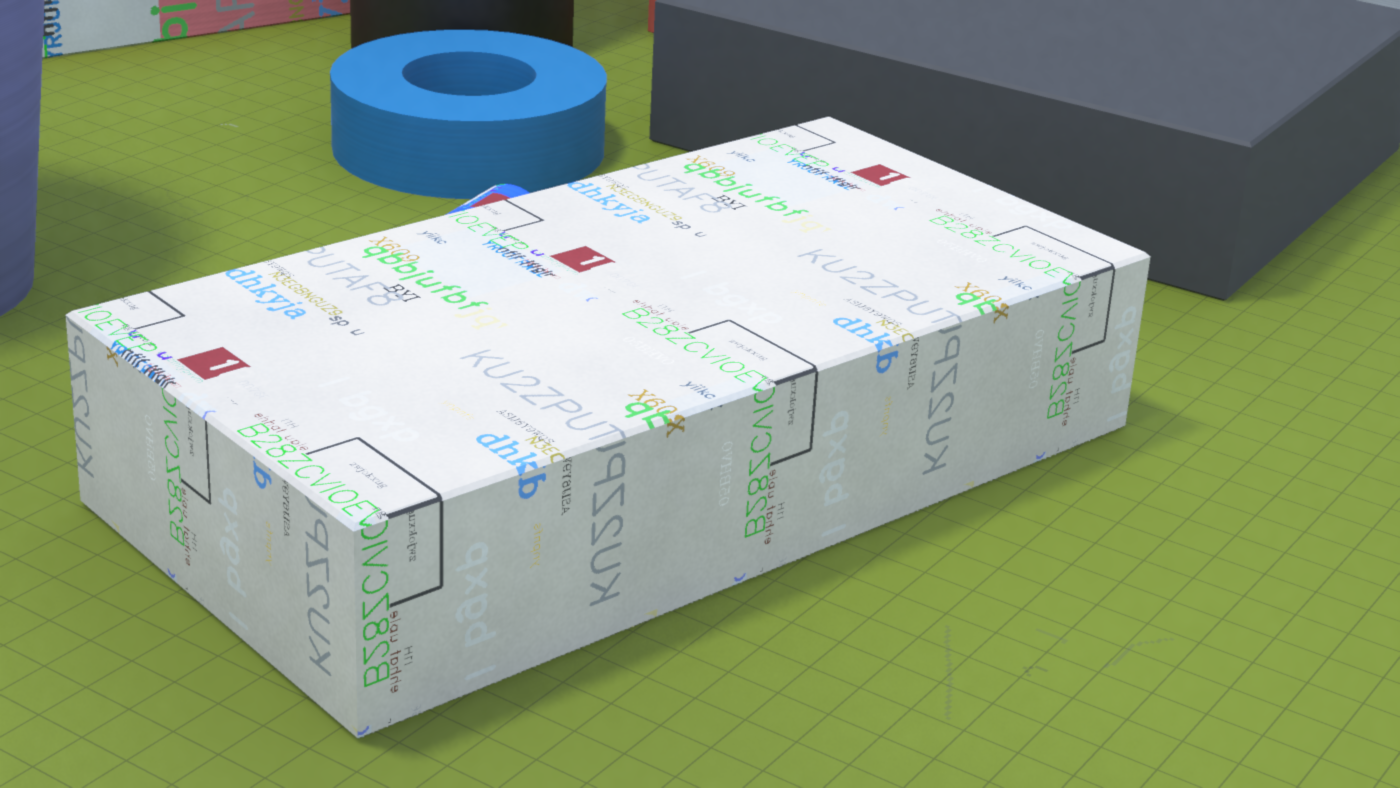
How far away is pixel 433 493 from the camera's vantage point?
337 millimetres

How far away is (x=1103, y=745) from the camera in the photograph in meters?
0.35

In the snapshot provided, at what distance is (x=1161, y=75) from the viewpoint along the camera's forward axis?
1.719ft

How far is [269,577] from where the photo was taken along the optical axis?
0.35 metres

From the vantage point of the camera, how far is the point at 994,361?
1.351ft

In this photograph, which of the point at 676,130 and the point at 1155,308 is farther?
the point at 676,130

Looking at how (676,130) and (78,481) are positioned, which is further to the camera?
(676,130)

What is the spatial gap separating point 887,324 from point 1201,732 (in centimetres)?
8.7

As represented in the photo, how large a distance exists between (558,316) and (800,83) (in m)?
0.17

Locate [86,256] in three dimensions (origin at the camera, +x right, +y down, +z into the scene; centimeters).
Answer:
(-13.1, -2.9, 49.5)

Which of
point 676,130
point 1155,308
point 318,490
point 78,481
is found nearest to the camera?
point 318,490

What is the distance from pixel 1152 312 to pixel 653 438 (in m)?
0.17

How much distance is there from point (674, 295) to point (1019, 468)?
0.07 meters

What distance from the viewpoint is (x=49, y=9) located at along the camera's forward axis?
600 mm

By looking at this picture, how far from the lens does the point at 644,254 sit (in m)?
0.42

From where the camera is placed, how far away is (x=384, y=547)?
1.092 feet

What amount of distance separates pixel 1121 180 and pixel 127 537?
232 millimetres

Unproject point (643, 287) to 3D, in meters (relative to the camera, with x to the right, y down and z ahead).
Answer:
(-0.010, -0.019, 0.405)

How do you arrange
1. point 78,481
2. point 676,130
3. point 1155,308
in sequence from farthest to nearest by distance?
point 676,130 > point 1155,308 > point 78,481

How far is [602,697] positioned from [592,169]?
0.720 feet

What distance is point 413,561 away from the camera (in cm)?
33.8

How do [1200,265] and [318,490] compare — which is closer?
[318,490]

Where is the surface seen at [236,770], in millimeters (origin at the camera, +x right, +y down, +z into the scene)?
(-67, 54, 337)
